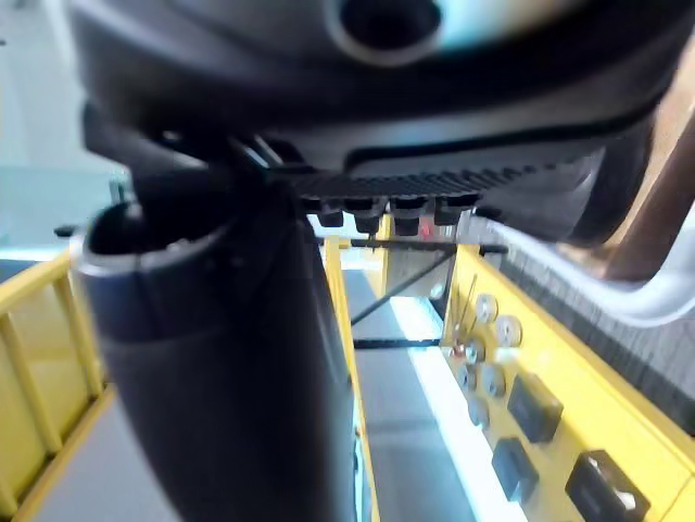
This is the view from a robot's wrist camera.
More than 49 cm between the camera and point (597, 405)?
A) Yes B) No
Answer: A
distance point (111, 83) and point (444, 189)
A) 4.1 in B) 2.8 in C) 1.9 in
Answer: B
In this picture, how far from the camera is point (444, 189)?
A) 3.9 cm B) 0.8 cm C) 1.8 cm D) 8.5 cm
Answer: D
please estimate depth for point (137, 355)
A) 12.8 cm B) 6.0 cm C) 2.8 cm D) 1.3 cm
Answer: B
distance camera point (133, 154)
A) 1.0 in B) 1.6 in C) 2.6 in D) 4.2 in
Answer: C
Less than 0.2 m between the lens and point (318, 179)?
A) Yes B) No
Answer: A
